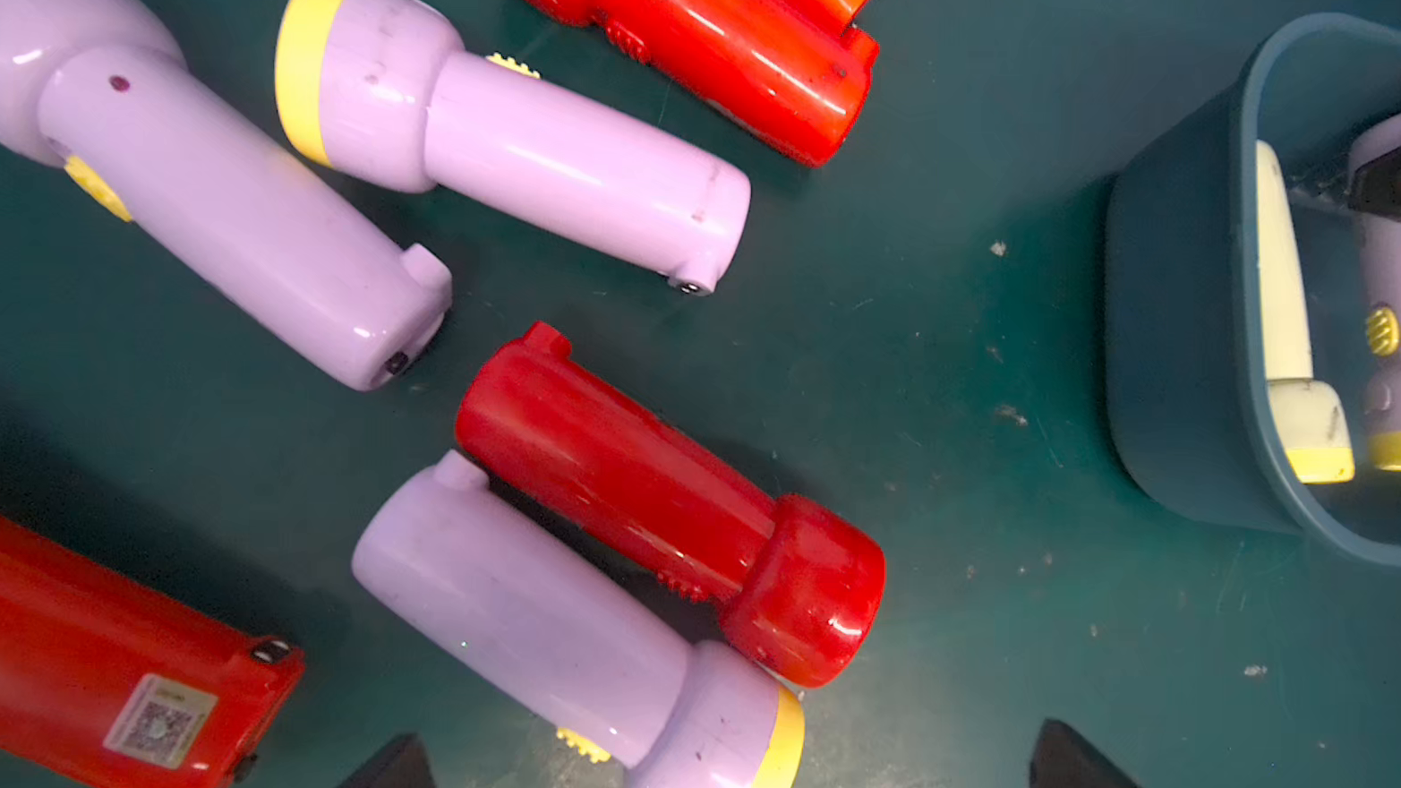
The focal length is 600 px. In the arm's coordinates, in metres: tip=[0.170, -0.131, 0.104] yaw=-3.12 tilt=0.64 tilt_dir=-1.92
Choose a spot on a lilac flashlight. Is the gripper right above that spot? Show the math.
Lilac flashlight: at (564, 646)
Where the gripper would land: (661, 619)
Error right in the picture ≈ -0.024 m
Error up in the picture ≈ -0.003 m
Picture right, in the arm's axes = (cos(yaw), sin(yaw)) = (cos(-3.12), sin(-3.12)) = (-1.000, -0.022)
Picture up, in the arm's axes = (-sin(yaw), cos(yaw)) = (0.022, -1.000)
Move = error right × picture right + error up × picture up = -0.024 × (-1.000, -0.022) + (-0.003) × (0.022, -1.000) = (0.024, 0.004) m
Target = tip + move = (0.170, -0.131) + (0.024, 0.004) = (0.194, -0.127) m
Distance to move = √(0.024² + 0.004²) = 0.024 m
Lined up (within 0.02 m)? 0.024 ≥ 0.02, so no
